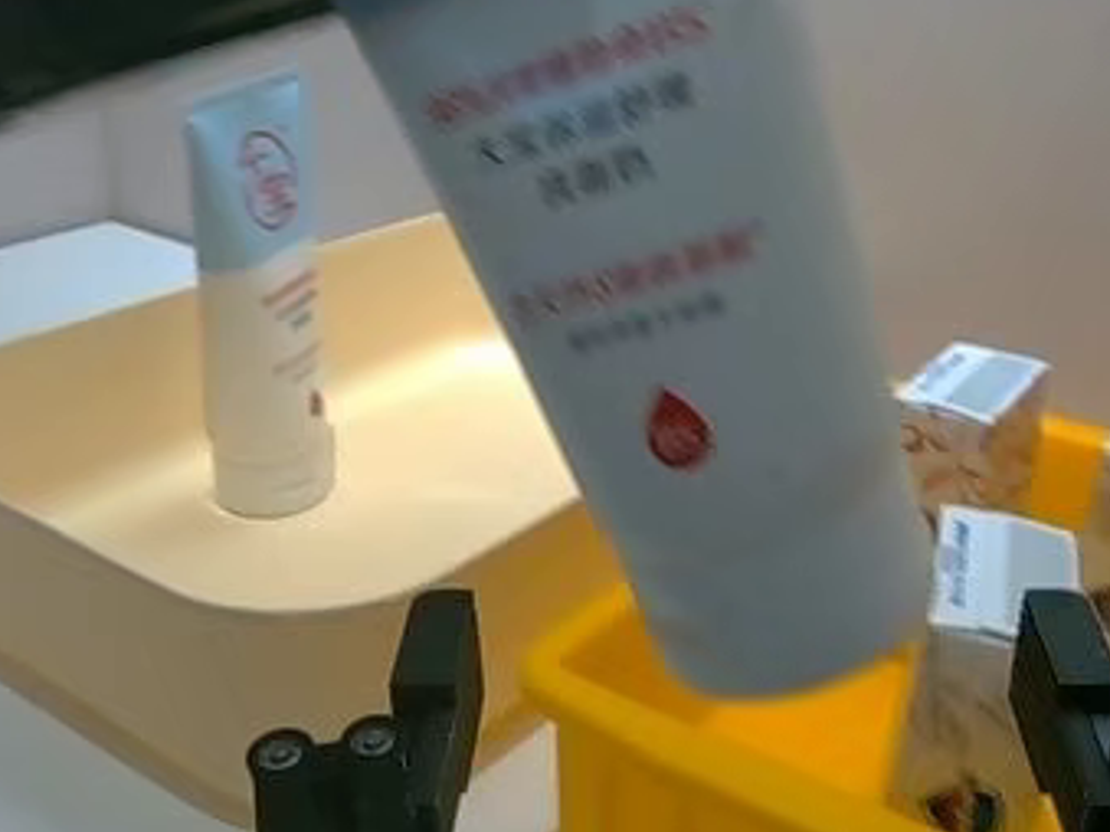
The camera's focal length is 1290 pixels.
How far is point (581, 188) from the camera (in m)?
0.170
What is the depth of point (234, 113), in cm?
47.1
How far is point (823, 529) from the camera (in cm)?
19.3
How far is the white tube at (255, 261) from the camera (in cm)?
52.0
